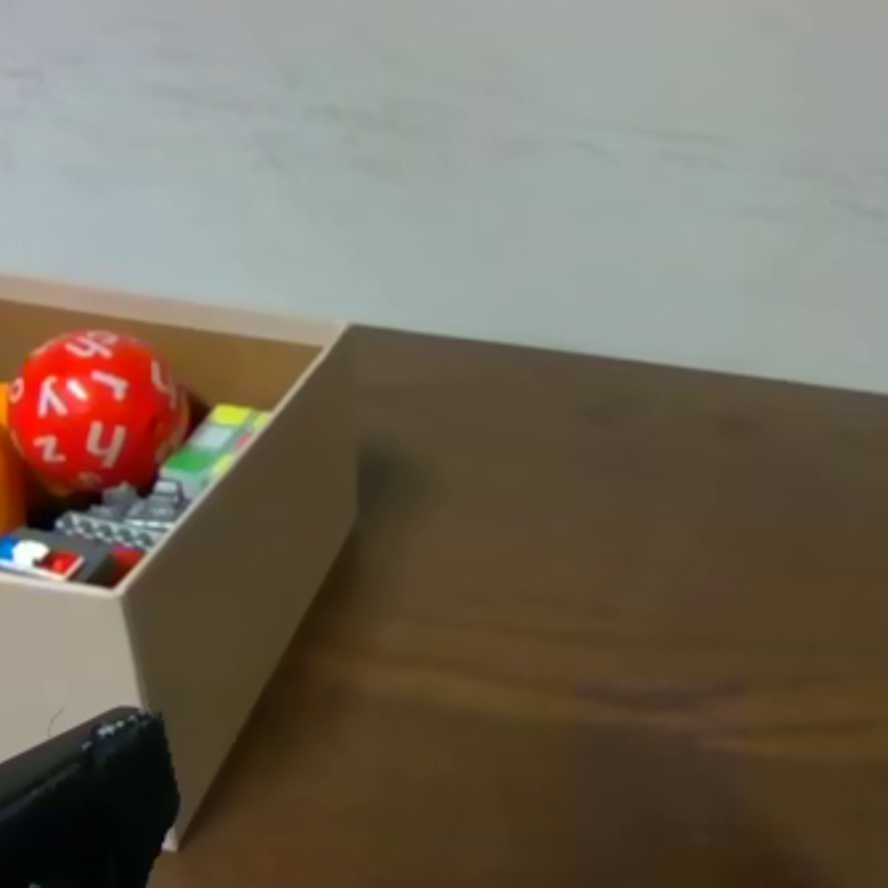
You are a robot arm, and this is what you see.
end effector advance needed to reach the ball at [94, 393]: 9 inches
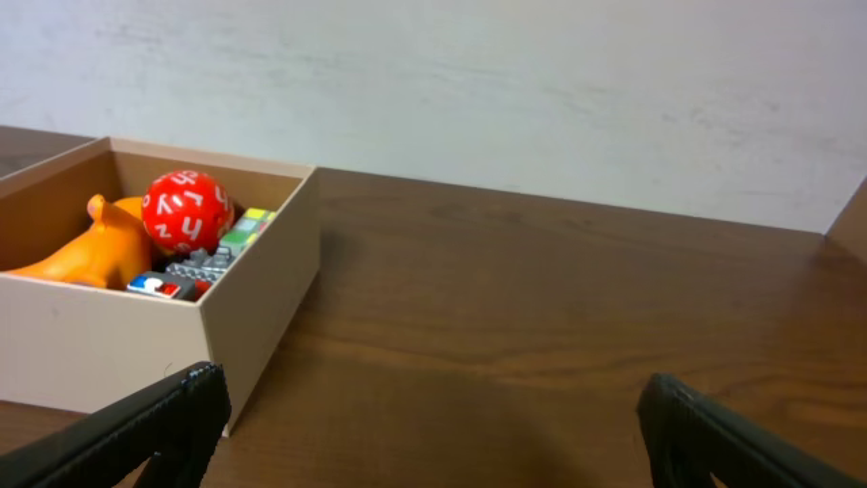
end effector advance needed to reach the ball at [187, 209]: 9 inches
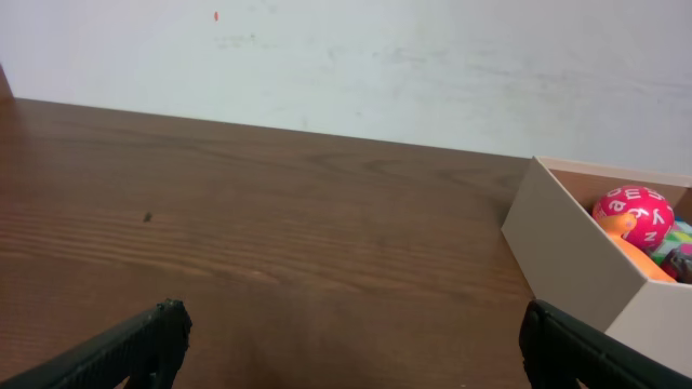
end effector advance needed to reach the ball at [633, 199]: 9 inches
